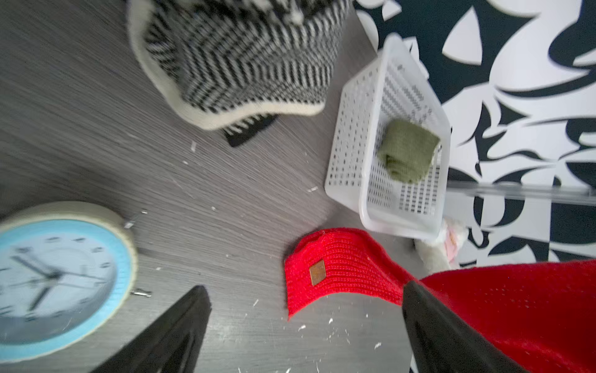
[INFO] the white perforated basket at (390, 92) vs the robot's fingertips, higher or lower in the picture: higher
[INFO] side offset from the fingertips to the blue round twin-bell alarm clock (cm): 15.4 left
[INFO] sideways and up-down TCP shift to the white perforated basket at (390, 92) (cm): 16.3 right, then 5.0 up
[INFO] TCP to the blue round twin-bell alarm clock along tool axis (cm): 4.2
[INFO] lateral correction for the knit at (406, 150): right
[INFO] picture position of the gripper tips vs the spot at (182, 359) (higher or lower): higher
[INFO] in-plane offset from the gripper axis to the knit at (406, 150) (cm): 22.2 right, then 5.8 down
